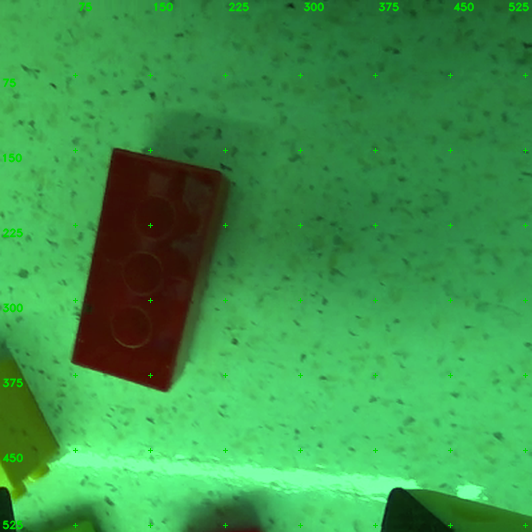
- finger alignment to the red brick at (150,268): left by 13 mm, up by 21 mm
